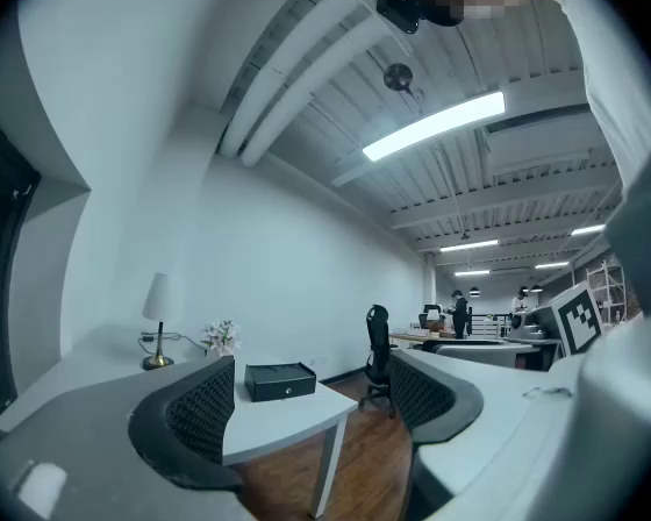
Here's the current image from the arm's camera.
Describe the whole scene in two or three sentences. This is a wide-angle view of an office-like room with white walls, a wooden floor, and exposed pipes and long lights on the ceiling. A lamp, flowers and a dark box are on white surfaces in the foreground, with a black office chair behind them. Further back there are more tables and a couple of people.
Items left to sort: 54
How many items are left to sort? There are 54 items left to sort.
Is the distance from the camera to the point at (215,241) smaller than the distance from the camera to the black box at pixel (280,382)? no
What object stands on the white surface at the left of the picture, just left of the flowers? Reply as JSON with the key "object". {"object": "table lamp"}
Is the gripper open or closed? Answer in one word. Open
